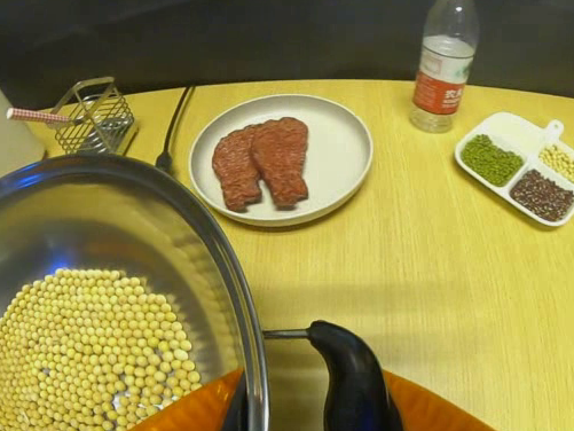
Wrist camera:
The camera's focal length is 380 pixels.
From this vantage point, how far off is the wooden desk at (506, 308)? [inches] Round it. Looks like 11 in.
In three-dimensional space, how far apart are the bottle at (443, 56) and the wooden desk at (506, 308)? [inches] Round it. Just about 12 in.
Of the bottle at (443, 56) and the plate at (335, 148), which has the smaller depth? Should be the bottle.
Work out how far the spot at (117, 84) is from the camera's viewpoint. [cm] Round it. That's 53 cm.
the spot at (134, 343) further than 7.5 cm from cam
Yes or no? yes
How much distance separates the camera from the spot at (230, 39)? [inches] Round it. It's about 19 in away.
